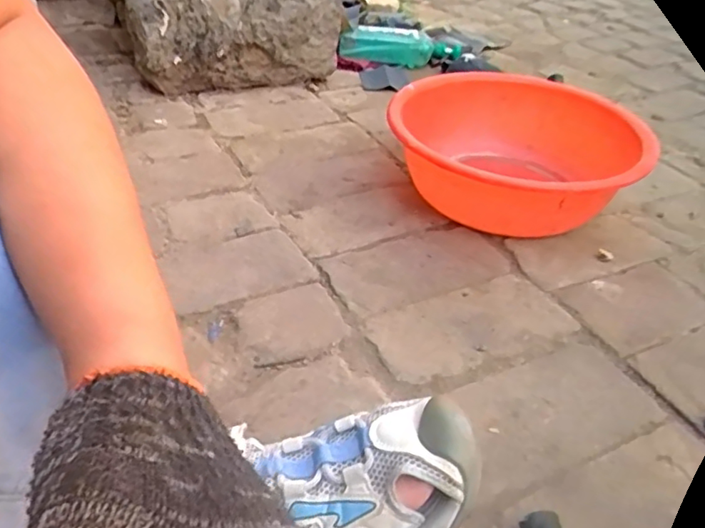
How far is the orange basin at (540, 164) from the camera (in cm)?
82.1
